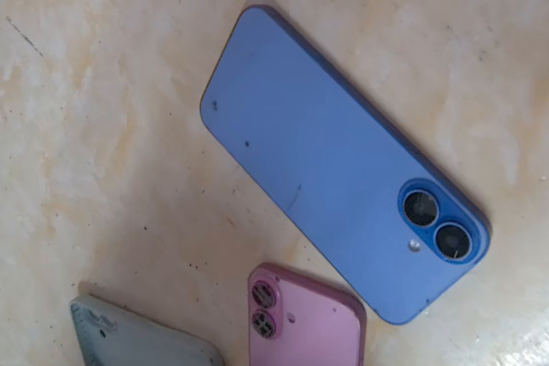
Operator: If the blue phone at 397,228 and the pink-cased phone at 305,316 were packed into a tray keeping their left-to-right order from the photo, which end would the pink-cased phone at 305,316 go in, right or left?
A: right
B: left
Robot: B
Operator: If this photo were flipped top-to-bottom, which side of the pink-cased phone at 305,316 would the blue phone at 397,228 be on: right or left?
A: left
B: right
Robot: B
